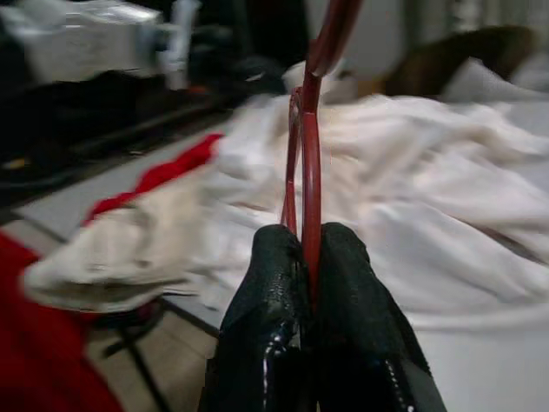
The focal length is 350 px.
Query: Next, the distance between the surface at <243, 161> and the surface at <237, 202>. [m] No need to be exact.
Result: 0.04
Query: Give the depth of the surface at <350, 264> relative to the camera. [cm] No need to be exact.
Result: 7
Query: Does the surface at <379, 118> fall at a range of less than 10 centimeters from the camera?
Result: No
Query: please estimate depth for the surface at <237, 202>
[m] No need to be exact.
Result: 0.30
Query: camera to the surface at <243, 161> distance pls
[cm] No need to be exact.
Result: 32
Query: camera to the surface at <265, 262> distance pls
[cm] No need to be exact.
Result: 7
